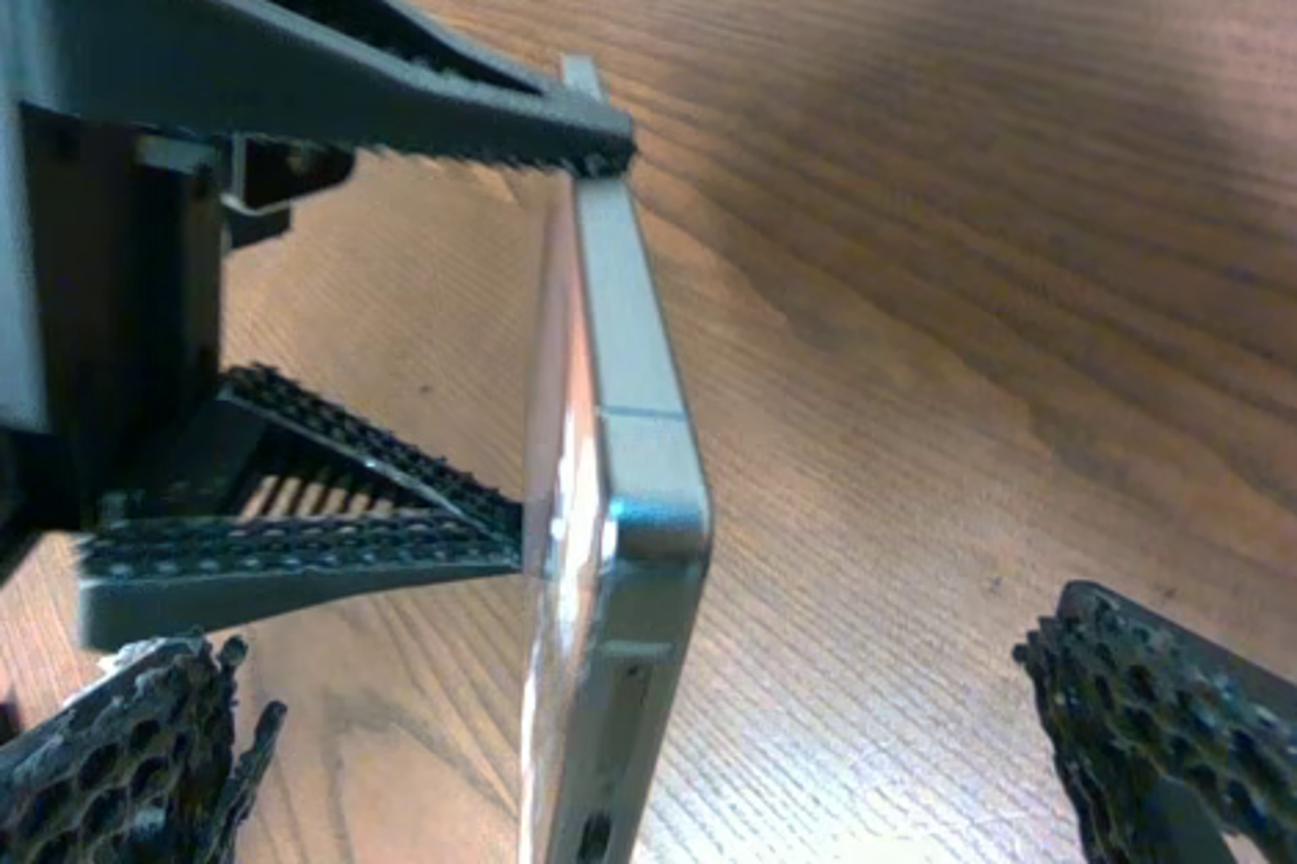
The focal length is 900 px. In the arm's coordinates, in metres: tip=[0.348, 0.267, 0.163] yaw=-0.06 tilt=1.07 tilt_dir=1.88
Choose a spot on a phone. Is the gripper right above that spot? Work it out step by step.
Phone: at (619, 534)
Spot straight below the gripper: (983, 800)
Error right in the image ≈ 0.023 m (measured in the arm's xy plane; from this camera angle, the point appears left of the landing spot)
Error up in the image ≈ 0.003 m
Image right, in the arm's axes = (cos(yaw), sin(yaw)) = (cos(-0.06), sin(-0.06)) = (0.998, -0.060)
Image up, in the arm's axes = (-sin(yaw), cos(yaw)) = (0.060, 0.998)
Move = error right × image right + error up × image up = 0.023 × (0.998, -0.060) + 0.003 × (0.060, 0.998) = (0.023, 0.002) m
New position = tip + move = (0.348, 0.267) + (0.023, 0.002) = (0.371, 0.269) m
Length of the move = √(0.023² + 0.002²) = 0.023 m
Lined up (within 0.02 m)? 0.023 ≥ 0.02, so no
